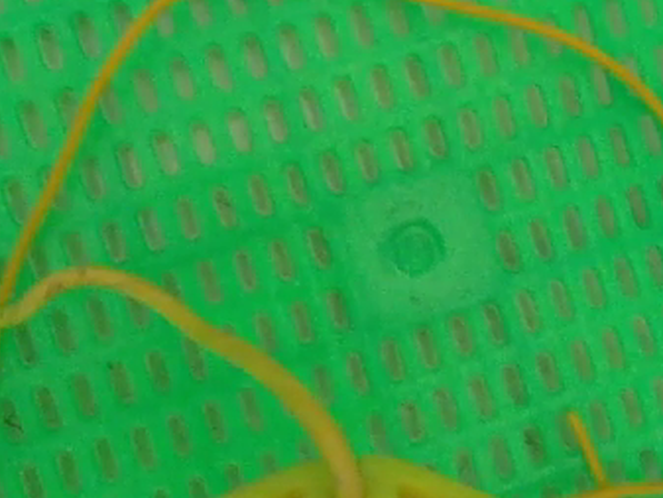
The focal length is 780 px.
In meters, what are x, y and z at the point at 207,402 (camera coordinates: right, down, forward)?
(-0.021, 0.026, 0.136)

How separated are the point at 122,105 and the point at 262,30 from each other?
27mm

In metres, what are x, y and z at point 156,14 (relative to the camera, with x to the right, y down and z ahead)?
(-0.030, -0.040, 0.131)

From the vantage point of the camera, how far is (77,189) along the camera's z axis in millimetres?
131

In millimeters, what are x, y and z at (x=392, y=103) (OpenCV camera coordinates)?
(11, -26, 137)

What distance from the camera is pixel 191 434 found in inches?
5.34

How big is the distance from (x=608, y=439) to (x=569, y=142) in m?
0.055

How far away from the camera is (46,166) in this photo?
130 mm

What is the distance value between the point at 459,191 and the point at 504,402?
3.9cm

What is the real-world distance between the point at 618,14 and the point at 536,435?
0.079 meters

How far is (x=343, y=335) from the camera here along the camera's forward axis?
0.138 metres

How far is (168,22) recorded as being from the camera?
0.132m

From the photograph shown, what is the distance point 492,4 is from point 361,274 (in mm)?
54

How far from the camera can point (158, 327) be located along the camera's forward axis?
134mm

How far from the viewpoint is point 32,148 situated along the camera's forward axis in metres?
0.130

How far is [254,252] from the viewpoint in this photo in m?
0.135

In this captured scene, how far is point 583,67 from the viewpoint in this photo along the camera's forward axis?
140 millimetres

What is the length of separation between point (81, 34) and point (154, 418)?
0.067 meters
